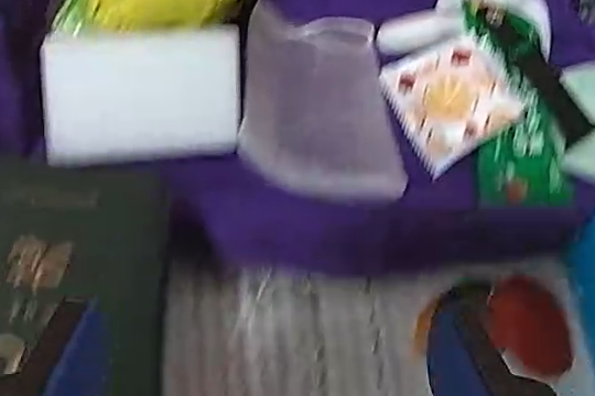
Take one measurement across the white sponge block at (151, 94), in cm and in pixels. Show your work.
Real size ~ 8.0 cm
Edges: (44, 99), (240, 90)
Size in the image = sqrt((240 - 44)**2 + (99 - 90)**2) = 196 px
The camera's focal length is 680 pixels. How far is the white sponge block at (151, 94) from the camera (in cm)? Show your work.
Depth = focal length * real size / size in the image = 680 * 8.0 / 196 = 27.8 cm
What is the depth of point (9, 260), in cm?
19.2
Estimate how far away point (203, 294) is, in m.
0.266
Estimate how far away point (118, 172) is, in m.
0.220
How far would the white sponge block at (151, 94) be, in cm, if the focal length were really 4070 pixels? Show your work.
Depth = focal length * real size / size in the image = 4070 * 8.0 / 196 = 166.1 cm
